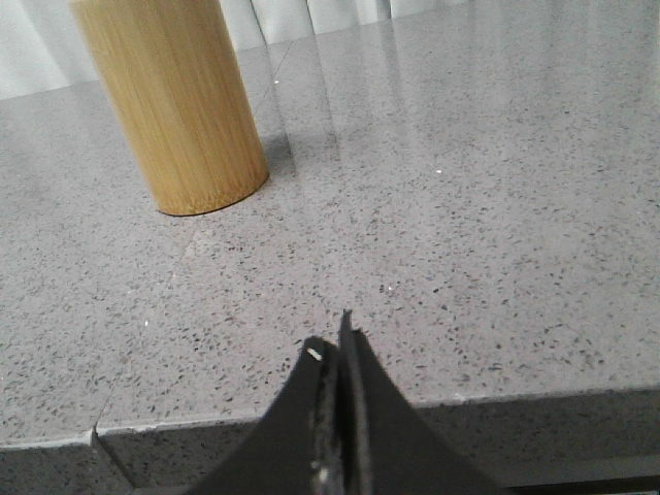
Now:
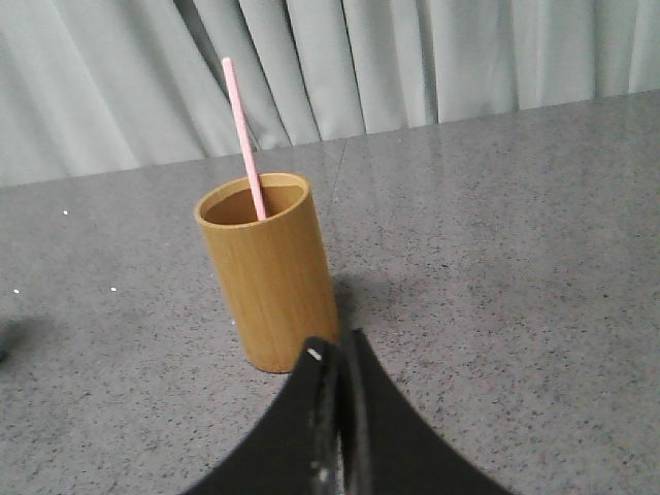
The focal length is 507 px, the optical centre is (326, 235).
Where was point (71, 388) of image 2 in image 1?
out of view
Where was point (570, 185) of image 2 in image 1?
[529, 41]
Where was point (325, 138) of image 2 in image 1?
[270, 42]
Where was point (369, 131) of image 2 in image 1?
[318, 32]
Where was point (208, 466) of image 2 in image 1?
[96, 300]
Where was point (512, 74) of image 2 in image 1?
out of view
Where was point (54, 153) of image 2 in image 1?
out of view
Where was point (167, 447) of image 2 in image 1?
[52, 289]
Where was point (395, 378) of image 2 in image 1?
[325, 203]
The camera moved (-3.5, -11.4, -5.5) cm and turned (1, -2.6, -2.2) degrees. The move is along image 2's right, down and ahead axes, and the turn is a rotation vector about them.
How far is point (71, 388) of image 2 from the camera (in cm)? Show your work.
In image 1: out of view, so can't triangulate
Depth: about 41.8 cm
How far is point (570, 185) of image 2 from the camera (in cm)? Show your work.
In image 1: (529, 41)
Lens distortion: small
With the camera's turn undone = (529, 41) rotated by (-1, 2.6, 2.2) degrees = (562, 56)
Shift in y = 56 - 185 = -129 px
Pixels from centre = 56 - 235 = -179 px
Depth = (focal length * move down - pixels from centre * move ahead) / shift = (507 * (-11.4) - (-179) * (-5.5)) / (-129) = (-5779.8 - 984.5) / (-129) = -6764.3 / (-129) = 52.4 cm
